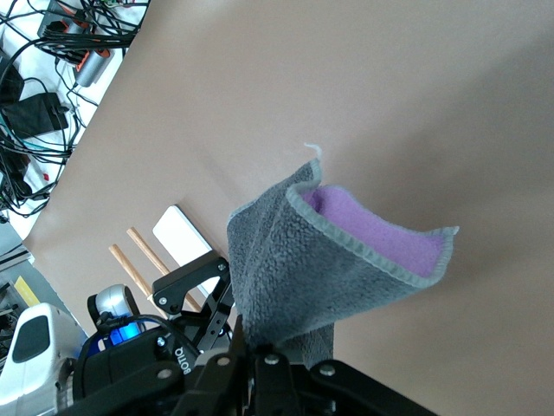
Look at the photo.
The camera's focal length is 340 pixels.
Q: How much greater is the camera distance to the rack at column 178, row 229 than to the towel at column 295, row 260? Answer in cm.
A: Estimated 56.4cm.
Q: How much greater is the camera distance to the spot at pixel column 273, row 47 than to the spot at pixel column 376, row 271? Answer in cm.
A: Estimated 36.1cm.
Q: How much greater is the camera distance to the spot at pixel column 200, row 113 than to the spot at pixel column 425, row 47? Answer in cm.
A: Estimated 18.2cm.
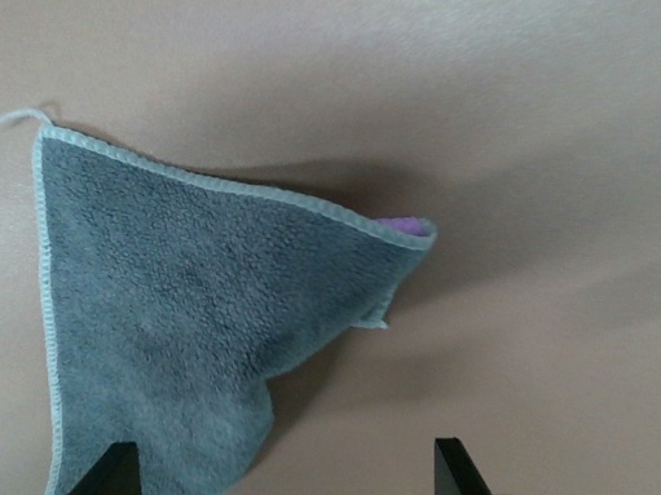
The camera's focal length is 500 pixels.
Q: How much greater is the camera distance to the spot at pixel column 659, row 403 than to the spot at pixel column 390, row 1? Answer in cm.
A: Estimated 3.8cm.
